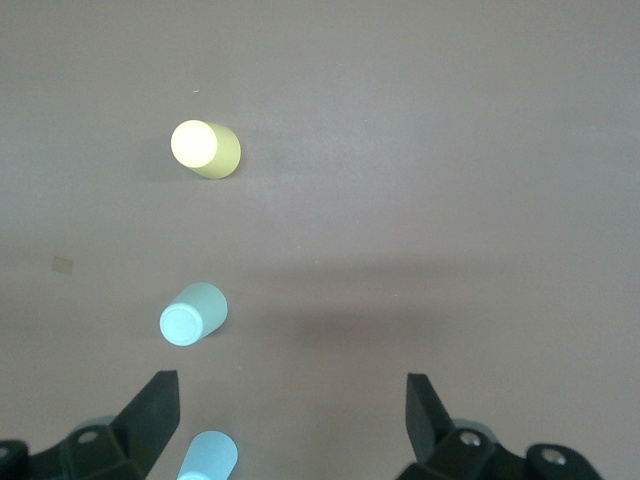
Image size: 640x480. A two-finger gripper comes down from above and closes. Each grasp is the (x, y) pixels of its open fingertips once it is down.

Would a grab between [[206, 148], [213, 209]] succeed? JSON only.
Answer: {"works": false, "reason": "finger_hits_object"}

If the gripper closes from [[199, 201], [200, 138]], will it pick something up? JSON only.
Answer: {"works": false, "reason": "finger_hits_object"}

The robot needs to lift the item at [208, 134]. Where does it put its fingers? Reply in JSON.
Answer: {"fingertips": [[195, 179], [216, 116]]}

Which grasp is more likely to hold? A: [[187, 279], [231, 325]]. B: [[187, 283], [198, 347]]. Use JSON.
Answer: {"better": "B", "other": "slips"}

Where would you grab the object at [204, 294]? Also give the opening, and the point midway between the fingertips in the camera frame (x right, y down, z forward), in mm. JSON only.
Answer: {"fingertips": [[173, 291], [213, 339]], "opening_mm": 84, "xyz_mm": [-173, 99, 518]}

